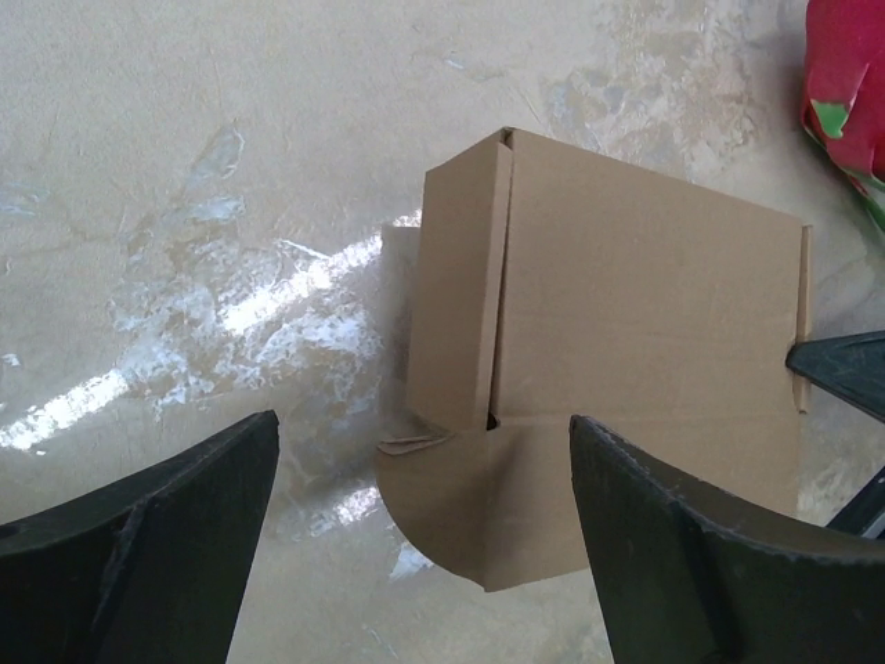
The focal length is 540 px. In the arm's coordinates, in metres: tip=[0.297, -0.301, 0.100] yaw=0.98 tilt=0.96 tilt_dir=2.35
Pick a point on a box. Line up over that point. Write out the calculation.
Box: at (606, 289)
Going straight down, the gripper lands at: (372, 410)
Gap right in the image ≈ 0.069 m
Gap up in the image ≈ 0.044 m
Image right, in the arm's axes = (cos(yaw), sin(yaw)) = (cos(0.98), sin(0.98)) = (0.557, 0.830)
Image up, in the arm's axes = (-sin(yaw), cos(yaw)) = (-0.830, 0.557)
Move = gap right · image right + gap up · image up = 0.069 · (0.557, 0.830) + 0.044 · (-0.830, 0.557) = (0.002, 0.082) m
Goal = tip + move = (0.297, -0.301) + (0.002, 0.082) = (0.299, -0.219) m
Length of the move = √(0.002² + 0.082²) = 0.082 m
Lined up before moving (within 0.02 m)? 0.082 ≥ 0.02, so no
